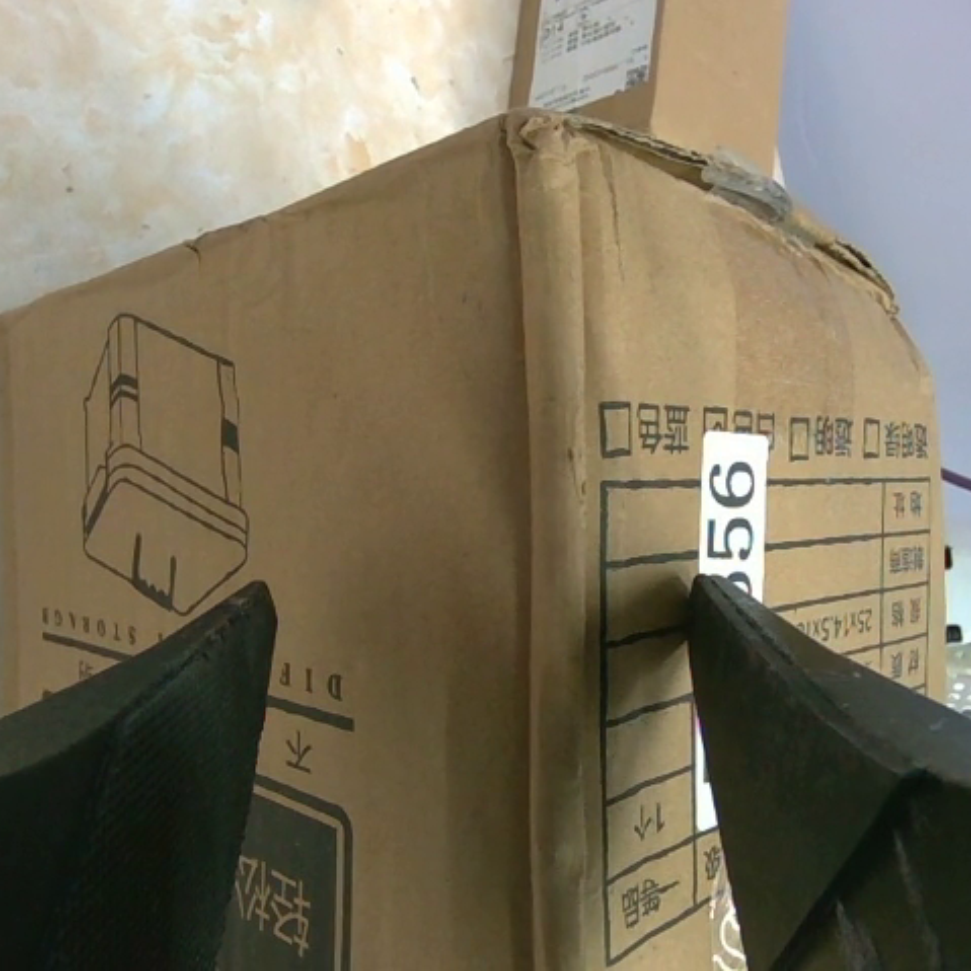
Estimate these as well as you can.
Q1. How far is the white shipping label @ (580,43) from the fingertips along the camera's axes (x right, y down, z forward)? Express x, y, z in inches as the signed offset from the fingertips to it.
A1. (1.9, -9.5, 11.4)

